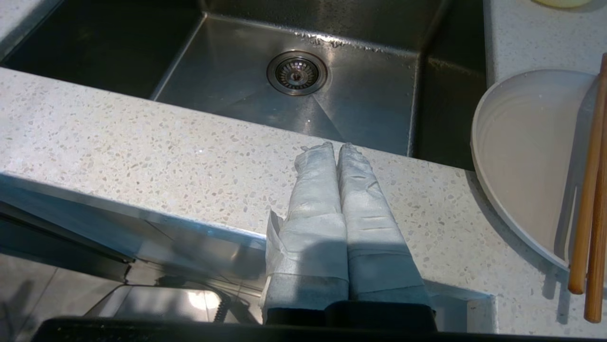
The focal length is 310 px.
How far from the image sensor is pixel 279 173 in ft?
0.83

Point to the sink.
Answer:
(294, 104)

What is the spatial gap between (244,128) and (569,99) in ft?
0.98

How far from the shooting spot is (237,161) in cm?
25.6

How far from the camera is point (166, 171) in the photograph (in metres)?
0.25

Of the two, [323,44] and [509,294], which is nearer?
[509,294]

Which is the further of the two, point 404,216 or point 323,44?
point 323,44

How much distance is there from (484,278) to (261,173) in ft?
0.60

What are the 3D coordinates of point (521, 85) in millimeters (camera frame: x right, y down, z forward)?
(199, -79, 277)

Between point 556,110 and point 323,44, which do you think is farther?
point 323,44

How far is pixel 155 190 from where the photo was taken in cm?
24.2

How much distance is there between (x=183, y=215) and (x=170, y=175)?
0.04 m

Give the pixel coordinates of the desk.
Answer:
(142, 143)

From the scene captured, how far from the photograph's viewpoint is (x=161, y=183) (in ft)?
0.80

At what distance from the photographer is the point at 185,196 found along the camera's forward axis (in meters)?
0.24

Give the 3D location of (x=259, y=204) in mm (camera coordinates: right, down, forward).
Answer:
(-35, 25, 239)

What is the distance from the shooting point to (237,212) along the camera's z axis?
235 millimetres

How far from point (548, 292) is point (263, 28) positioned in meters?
0.64

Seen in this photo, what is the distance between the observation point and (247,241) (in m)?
0.24
